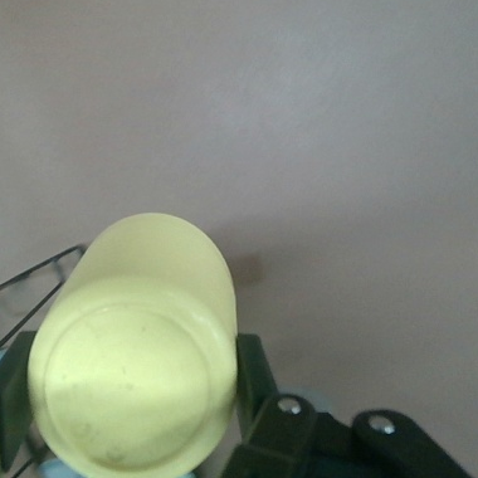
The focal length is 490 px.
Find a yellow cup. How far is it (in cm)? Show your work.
Location: (133, 356)
Edges: (33, 346), (234, 346)
Size in pixels = 234 - 33 = 201 px
Real size ≈ 5.3 cm
Depth = focal length * real size / size in pixels = 490 * 5.3 / 201 = 12.9 cm
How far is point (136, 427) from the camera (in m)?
0.124
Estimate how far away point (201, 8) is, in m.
0.395
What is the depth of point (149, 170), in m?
0.407
